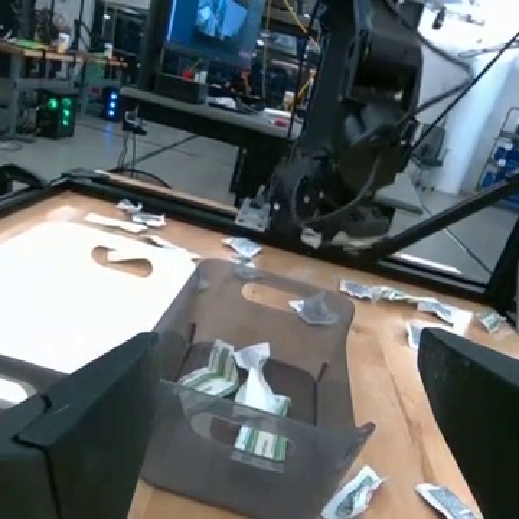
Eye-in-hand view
1. the 3d offset from hand to the thin white packet seen at column 362, row 482 in hand frame
(A) 6.9 centimetres to the left, then 18.7 centimetres down, then 14.5 centimetres forward
(B) 6.9 centimetres to the right, then 18.7 centimetres up, then 14.5 centimetres forward
(C) 6.9 centimetres to the right, then 18.7 centimetres down, then 14.5 centimetres forward
(D) 6.9 centimetres to the left, then 18.7 centimetres up, then 14.5 centimetres forward
(C) 6.9 centimetres to the right, then 18.7 centimetres down, then 14.5 centimetres forward
